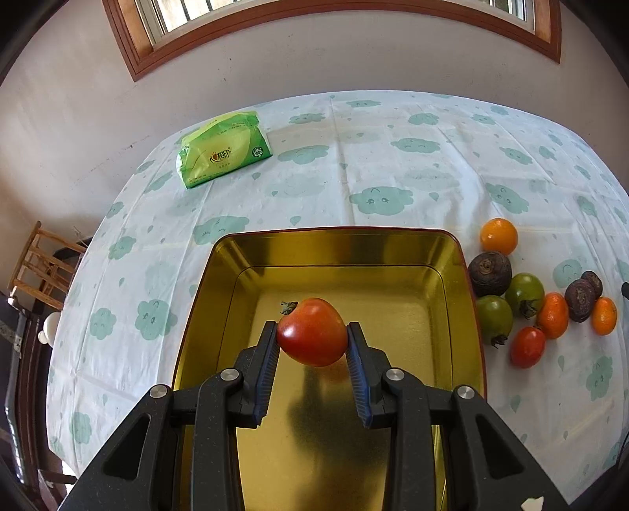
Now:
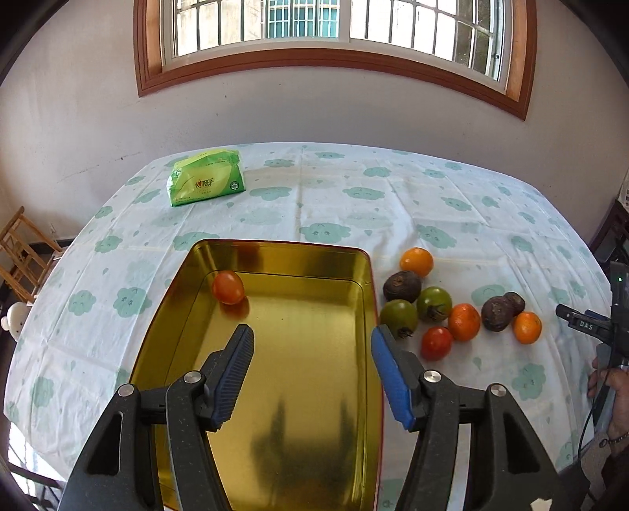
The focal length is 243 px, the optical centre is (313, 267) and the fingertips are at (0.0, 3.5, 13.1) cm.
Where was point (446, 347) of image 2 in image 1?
[540, 351]
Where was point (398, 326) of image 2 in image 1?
[492, 333]
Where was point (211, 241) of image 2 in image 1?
[236, 235]
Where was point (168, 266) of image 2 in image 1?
[190, 266]
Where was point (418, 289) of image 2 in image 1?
[510, 277]
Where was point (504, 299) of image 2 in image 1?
[587, 283]
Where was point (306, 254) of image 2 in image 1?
[369, 239]
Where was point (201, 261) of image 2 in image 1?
[229, 260]
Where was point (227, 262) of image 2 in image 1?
[261, 257]
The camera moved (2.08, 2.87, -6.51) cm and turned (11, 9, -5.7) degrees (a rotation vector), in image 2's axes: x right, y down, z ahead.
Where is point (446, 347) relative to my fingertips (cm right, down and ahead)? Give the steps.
Match in image 1: (540, 351)
Lens distortion: too large to triangulate
Depth by eye ~ 18.1 cm
Right of the camera ~ 11.6 cm
Down from the camera ~ 7.0 cm
From the fingertips = (right, down, depth) - fingertips = (11.6, 7.0, 18.1) - (0.0, 3.5, 13.1) = (11.6, 3.5, 5.0) cm
Between the fingers? no
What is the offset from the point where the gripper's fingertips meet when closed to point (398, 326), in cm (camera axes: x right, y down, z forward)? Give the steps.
Match in image 1: (492, 333)
Lens distortion: too large to triangulate
Depth by eye ~ 19.3 cm
Right of the camera ~ 7.3 cm
Down from the camera ~ 5.0 cm
From the fingertips = (right, down, depth) - fingertips = (7.3, 5.0, 19.3) - (0.0, 3.5, 13.1) = (7.3, 1.5, 6.2) cm
Between the fingers? no
